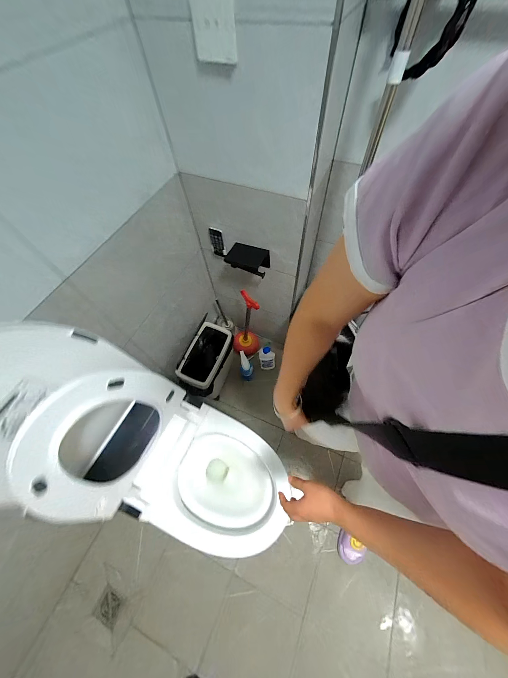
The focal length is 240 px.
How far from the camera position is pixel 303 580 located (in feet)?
3.22

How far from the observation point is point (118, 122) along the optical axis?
665mm

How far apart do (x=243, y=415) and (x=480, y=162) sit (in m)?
1.29

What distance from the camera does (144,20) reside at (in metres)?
0.50

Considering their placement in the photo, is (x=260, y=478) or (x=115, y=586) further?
(x=115, y=586)

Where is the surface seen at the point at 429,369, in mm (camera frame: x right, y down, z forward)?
(135, 24, 183)

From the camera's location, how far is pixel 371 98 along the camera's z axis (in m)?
0.65

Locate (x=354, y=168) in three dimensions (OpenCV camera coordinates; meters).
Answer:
(0.331, -0.561, 0.784)

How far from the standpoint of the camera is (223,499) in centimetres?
88.2

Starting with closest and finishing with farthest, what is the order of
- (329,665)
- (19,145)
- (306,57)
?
(19,145)
(306,57)
(329,665)

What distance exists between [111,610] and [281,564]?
2.406ft

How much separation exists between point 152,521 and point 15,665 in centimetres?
89.7

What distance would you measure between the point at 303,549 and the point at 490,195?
1332 mm

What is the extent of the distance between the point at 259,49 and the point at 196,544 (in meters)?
1.27

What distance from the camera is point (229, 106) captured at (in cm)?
62.9

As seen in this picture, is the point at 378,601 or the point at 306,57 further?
the point at 378,601

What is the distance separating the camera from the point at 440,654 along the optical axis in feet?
2.90

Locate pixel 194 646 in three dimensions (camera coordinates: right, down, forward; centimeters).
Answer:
(-23.1, 118.6, 92.1)

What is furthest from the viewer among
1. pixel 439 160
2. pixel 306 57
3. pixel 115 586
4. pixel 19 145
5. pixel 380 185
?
pixel 115 586

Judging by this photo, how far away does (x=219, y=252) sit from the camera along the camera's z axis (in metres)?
1.00

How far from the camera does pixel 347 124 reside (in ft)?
2.25

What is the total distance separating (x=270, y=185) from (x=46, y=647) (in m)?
2.07

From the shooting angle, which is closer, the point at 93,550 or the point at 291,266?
the point at 291,266
